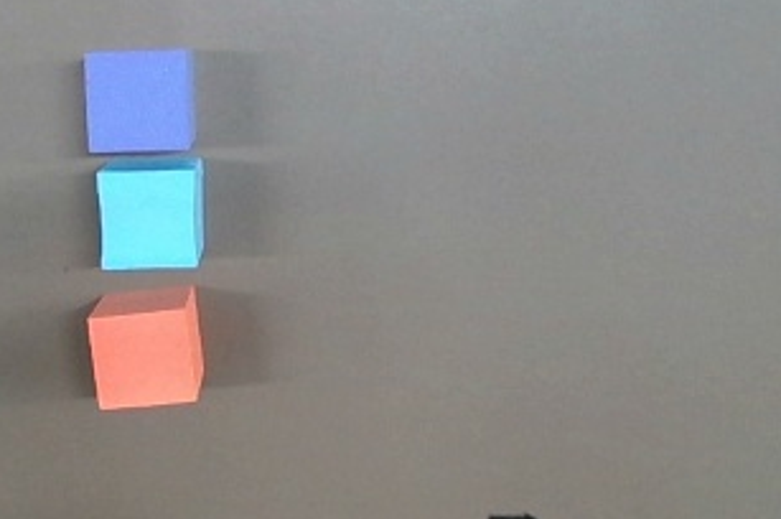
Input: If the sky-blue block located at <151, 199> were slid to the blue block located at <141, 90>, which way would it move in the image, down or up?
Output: up
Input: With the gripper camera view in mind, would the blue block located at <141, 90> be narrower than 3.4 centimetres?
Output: no
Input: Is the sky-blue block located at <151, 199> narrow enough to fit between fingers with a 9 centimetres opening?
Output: yes
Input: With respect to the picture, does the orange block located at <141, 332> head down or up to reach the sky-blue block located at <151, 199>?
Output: up
